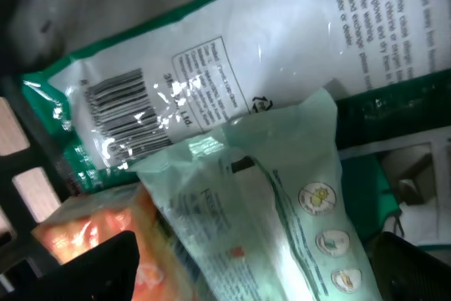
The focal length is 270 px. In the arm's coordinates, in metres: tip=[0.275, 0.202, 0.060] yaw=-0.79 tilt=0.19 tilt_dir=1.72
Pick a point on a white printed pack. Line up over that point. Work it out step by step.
White printed pack: pixel (210, 68)
Spot straight below the gripper: (255, 228)
Offset right in the picture ≈ -0.022 m
Offset up in the picture ≈ 0.057 m
Picture right, in the arm's axes = (cos(yaw), sin(yaw)) = (cos(-0.79), sin(-0.79)) = (0.704, -0.710)
Picture up, in the arm's axes = (-sin(yaw), cos(yaw)) = (0.710, 0.704)
Move = offset right * picture right + offset up * picture up = -0.022 * (0.704, -0.710) + 0.057 * (0.710, 0.704) = (0.025, 0.056) m
Target = tip + move = (0.275, 0.202) + (0.025, 0.056) = (0.300, 0.258) m
Length of the move = sqrt(0.025^2 + 0.056^2) = 0.061 m
Lined up already (within 0.02 m)? 0.061 >= 0.02, so no
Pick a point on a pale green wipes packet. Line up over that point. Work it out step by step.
Pale green wipes packet: pixel (243, 183)
Spot straight below the gripper: (255, 228)
Offset right in the picture ≈ -0.005 m
Offset up in the picture ≈ 0.018 m
Picture right, in the arm's axes = (cos(yaw), sin(yaw)) = (cos(-0.79), sin(-0.79)) = (0.704, -0.710)
Picture up, in the arm's axes = (-sin(yaw), cos(yaw)) = (0.710, 0.704)
Move = offset right * picture right + offset up * picture up = -0.005 * (0.704, -0.710) + 0.018 * (0.710, 0.704) = (0.009, 0.016) m
Target = tip + move = (0.275, 0.202) + (0.009, 0.016) = (0.284, 0.218) m
Length of the move = sqrt(0.009^2 + 0.016^2) = 0.018 m
Lined up already (within 0.02 m)? 0.018 < 0.02, so yes
